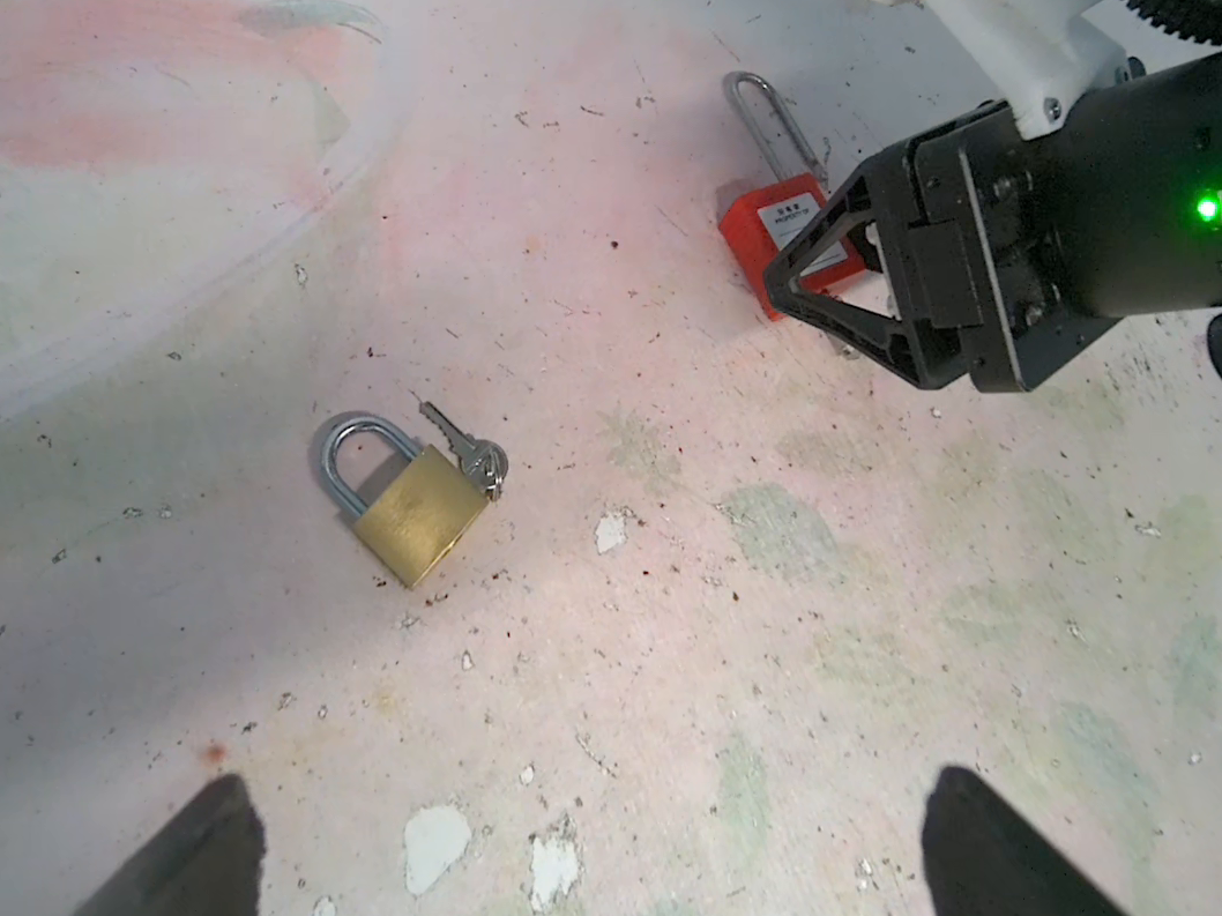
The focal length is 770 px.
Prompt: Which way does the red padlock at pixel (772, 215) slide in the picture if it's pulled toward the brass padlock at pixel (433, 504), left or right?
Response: Left.

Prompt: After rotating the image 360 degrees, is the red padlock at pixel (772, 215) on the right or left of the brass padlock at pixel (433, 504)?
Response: Right.

